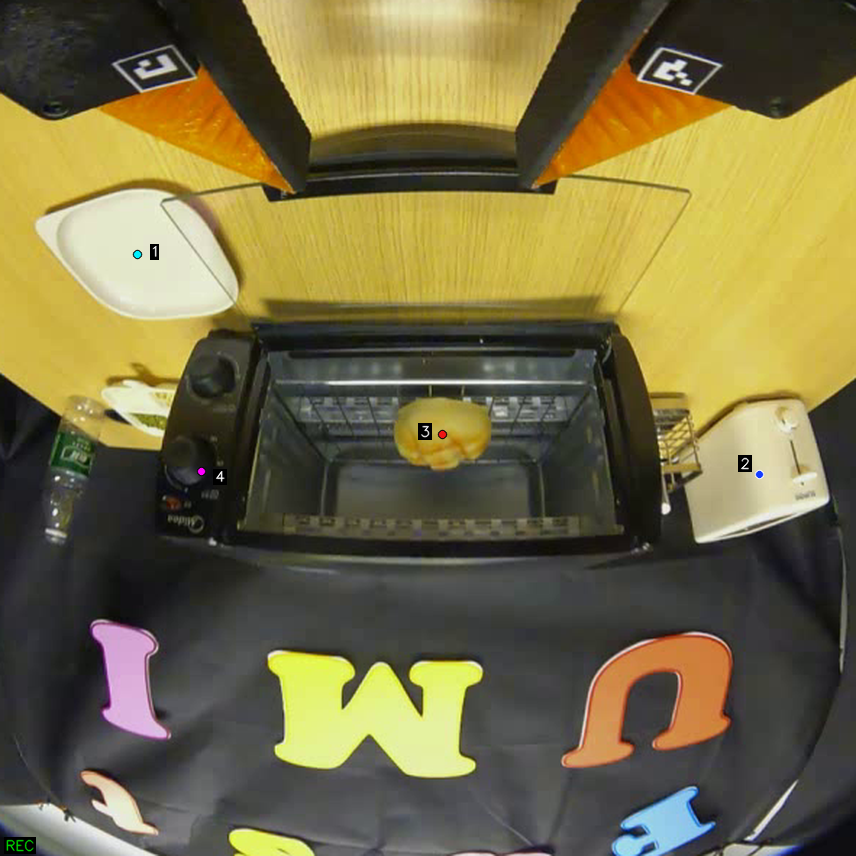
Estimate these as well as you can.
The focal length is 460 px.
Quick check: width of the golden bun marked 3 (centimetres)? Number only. 6.8
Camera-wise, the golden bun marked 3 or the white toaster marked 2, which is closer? golden bun
